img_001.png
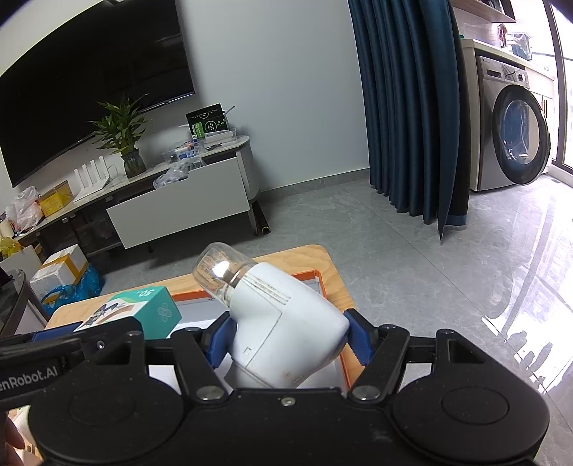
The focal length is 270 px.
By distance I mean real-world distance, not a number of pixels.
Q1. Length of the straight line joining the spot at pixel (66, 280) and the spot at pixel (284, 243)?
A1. Approx. 1.042 metres.

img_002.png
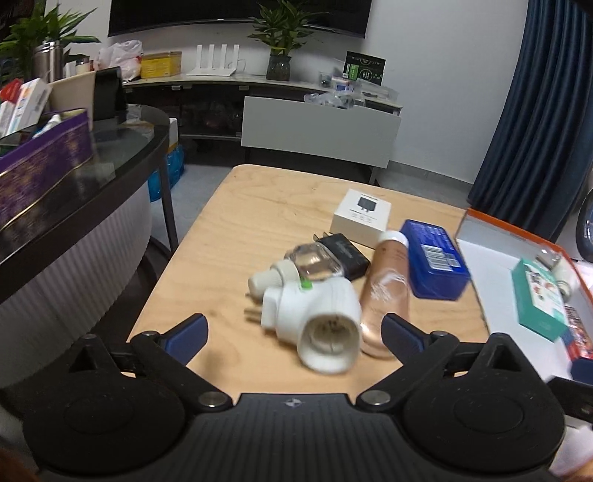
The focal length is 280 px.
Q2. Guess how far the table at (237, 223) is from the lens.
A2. Approx. 0.298 metres.

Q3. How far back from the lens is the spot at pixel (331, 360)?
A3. Approx. 0.171 metres.

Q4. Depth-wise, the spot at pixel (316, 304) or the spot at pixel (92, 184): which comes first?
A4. The spot at pixel (316, 304).

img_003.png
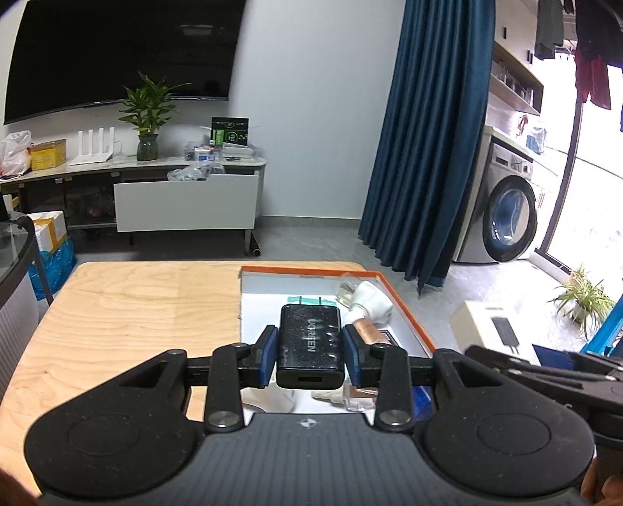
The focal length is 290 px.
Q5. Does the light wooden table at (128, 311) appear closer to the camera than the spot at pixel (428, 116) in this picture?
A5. Yes.

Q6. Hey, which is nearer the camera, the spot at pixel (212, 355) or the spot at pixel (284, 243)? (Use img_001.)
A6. The spot at pixel (212, 355).

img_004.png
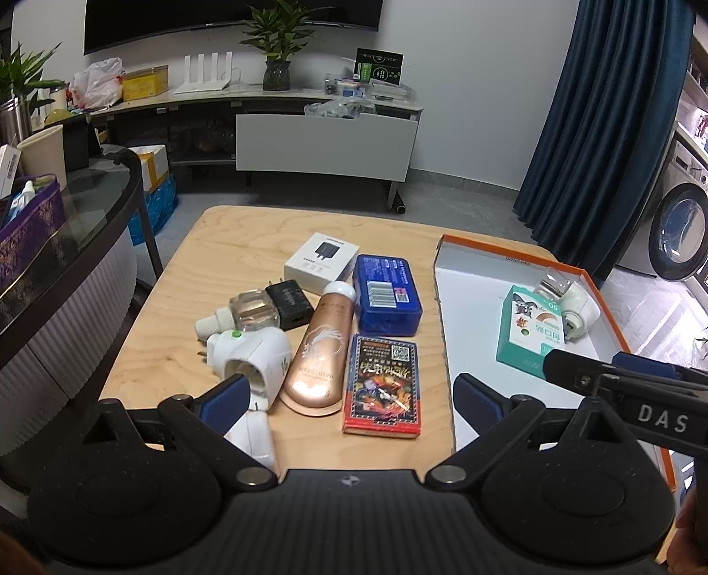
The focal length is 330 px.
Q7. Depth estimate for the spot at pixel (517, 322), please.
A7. Approx. 0.308 metres.

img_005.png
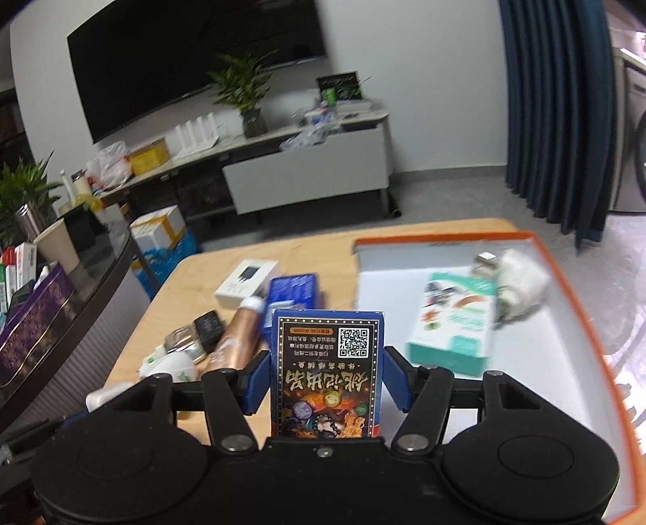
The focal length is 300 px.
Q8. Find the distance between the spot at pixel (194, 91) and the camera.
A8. Approx. 1.154 metres.

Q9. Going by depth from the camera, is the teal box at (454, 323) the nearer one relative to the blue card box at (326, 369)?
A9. No.

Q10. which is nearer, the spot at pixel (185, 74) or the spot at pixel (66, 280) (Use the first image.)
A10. The spot at pixel (66, 280).

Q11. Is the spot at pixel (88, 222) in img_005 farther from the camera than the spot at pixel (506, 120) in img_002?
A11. No.

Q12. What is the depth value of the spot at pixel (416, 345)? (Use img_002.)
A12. Approx. 0.099 metres.

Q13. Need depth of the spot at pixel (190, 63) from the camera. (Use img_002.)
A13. Approx. 1.124 metres.

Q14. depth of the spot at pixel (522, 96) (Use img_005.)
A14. Approx. 0.956 metres.

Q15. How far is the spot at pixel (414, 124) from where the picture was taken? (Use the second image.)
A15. Approx. 1.346 metres.

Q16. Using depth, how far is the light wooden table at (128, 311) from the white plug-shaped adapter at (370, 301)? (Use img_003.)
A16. Approx. 0.351 metres.

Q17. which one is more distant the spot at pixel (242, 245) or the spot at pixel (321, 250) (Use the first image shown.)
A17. The spot at pixel (242, 245).

